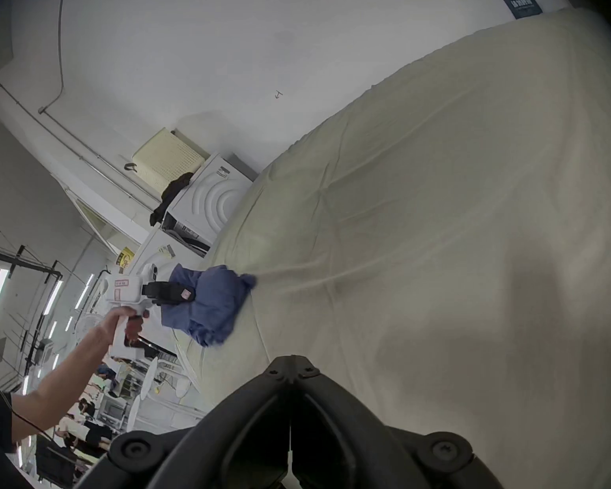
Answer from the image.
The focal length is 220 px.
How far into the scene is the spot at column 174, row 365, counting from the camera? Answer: Somewhere near 43.1 in.
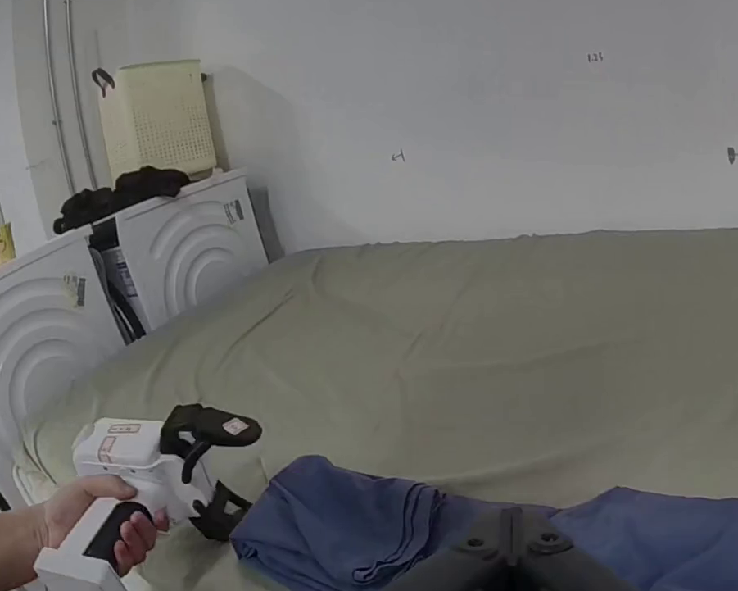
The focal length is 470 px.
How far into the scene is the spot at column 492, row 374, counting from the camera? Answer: Somewhere near 23.3 in.
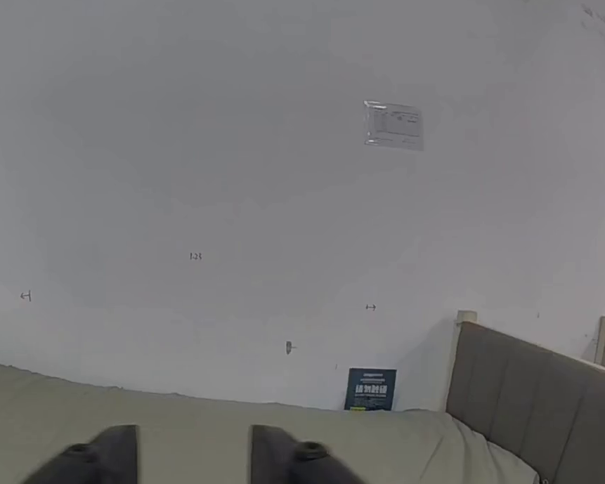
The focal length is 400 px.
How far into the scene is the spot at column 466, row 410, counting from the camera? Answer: Somewhere near 44.8 in.
